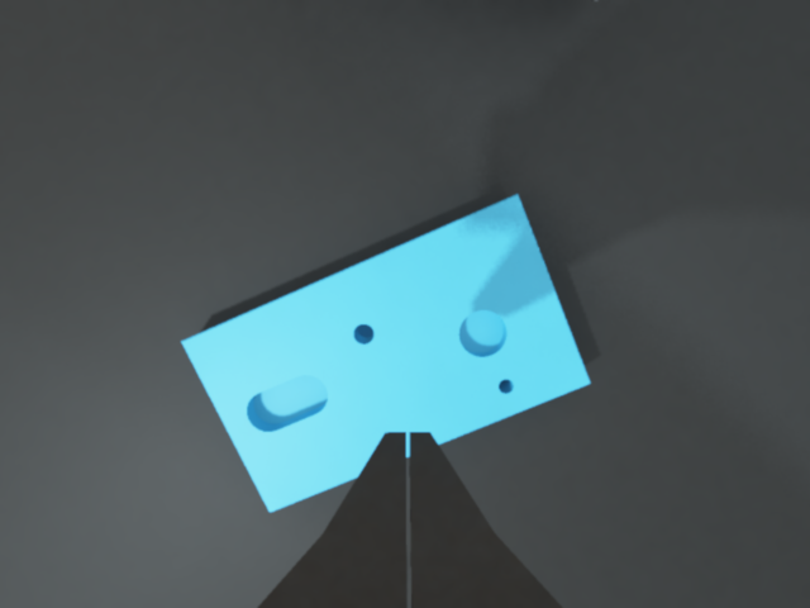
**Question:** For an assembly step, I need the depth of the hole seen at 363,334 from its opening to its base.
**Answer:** 1.1 centimetres.

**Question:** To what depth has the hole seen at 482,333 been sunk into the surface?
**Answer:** 0.6 centimetres.

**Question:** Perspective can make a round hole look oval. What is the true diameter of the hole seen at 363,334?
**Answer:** 0.8 centimetres.

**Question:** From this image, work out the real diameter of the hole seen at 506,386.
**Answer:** 0.6 centimetres.

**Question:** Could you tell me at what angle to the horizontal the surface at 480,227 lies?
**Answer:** 0 deg.

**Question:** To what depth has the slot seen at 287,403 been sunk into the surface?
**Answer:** 0.7 centimetres.

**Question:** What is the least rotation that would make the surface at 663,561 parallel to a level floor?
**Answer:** 0 deg.

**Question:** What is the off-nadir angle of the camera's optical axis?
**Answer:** 8 deg.

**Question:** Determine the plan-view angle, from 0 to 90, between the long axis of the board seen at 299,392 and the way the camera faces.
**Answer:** 63 deg.

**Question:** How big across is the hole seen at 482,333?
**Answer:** 1.7 centimetres.

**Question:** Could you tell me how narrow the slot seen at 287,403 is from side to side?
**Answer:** 1.6 centimetres.

